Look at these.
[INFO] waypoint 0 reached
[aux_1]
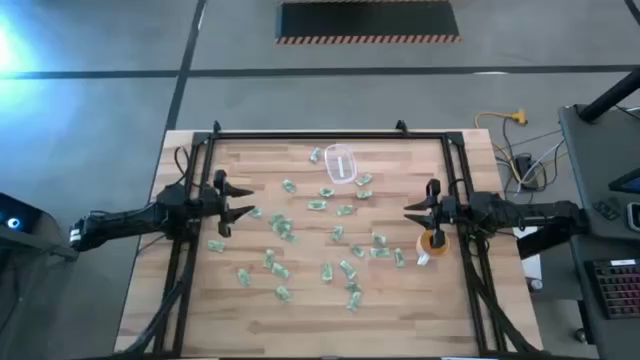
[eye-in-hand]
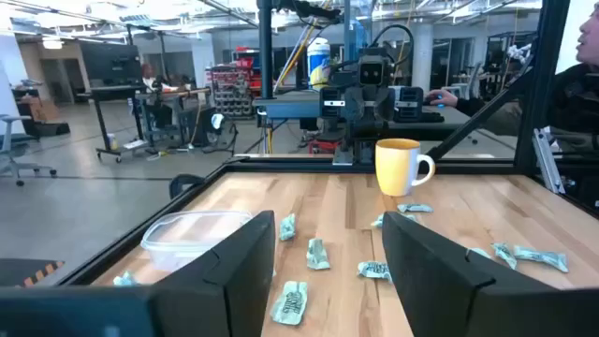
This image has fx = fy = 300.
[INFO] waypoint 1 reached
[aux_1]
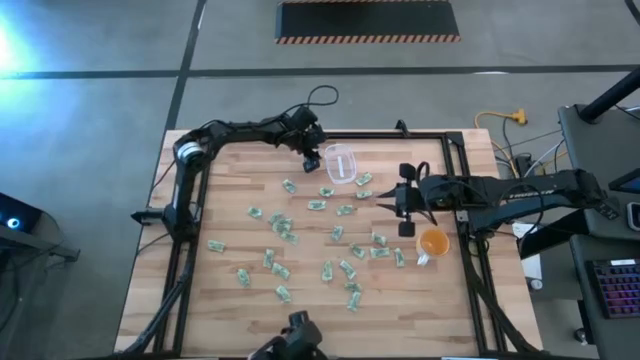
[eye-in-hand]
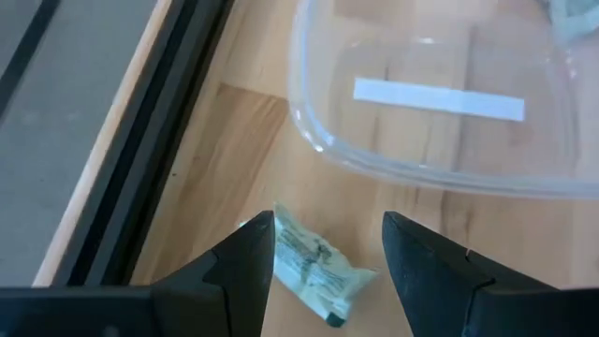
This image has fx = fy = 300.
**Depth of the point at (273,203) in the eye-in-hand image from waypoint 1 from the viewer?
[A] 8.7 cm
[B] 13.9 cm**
B

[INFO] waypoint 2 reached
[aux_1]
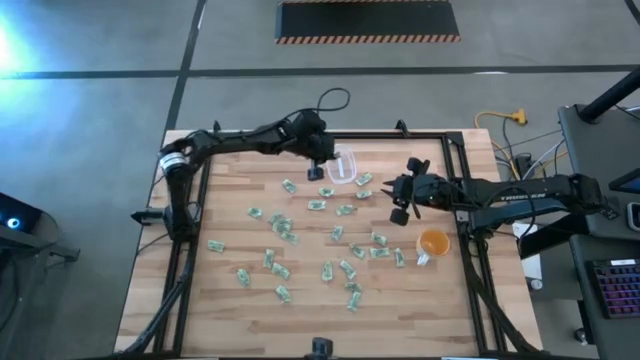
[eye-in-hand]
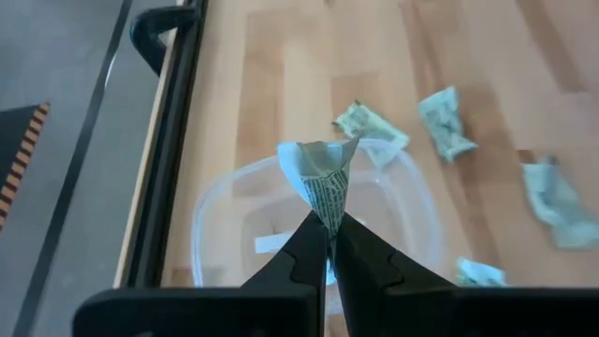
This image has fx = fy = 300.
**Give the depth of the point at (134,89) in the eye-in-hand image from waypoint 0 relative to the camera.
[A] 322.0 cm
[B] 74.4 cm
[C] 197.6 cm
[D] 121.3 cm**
A

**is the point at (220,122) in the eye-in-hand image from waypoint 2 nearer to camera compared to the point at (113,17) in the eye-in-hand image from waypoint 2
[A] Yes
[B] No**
A

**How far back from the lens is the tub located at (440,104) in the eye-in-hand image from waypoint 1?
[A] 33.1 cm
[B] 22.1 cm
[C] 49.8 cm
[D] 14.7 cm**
D

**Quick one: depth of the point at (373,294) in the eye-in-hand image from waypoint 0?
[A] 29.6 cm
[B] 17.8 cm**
A

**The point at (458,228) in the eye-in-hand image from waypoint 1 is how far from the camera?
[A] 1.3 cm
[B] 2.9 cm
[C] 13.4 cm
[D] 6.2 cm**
C

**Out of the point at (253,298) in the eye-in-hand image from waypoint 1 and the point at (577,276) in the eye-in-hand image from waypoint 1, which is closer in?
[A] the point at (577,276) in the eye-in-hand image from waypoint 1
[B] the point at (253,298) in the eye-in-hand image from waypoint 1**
B

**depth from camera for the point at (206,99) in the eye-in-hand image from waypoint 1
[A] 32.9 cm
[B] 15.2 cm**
B

